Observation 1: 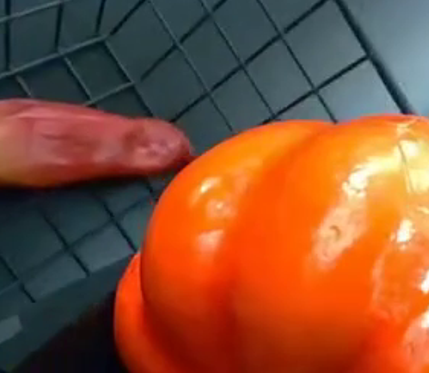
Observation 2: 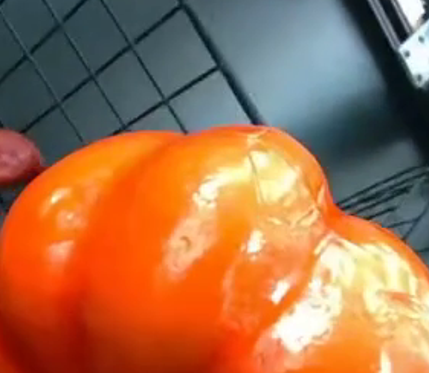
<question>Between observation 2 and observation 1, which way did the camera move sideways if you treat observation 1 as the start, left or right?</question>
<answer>Right.</answer>
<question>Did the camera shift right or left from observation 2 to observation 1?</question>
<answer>Left.</answer>
